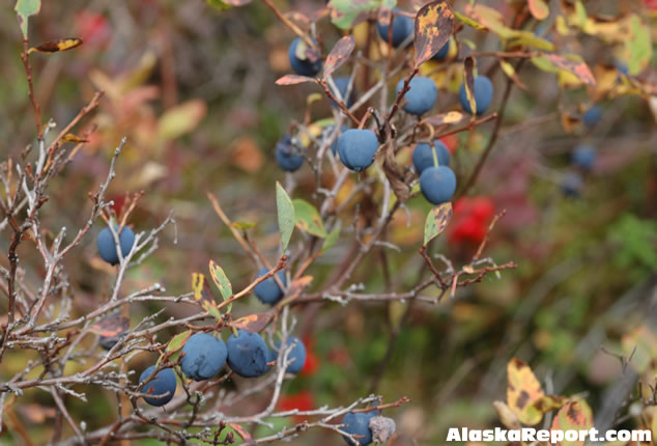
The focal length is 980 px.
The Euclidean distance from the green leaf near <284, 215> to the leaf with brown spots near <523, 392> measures eight centimetres.
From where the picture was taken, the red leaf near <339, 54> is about twenty-one centimetres away.
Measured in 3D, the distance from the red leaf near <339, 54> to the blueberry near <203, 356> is seven centimetres.
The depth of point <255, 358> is twenty centimetres.
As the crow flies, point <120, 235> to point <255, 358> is five centimetres.
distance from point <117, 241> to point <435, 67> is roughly ten centimetres
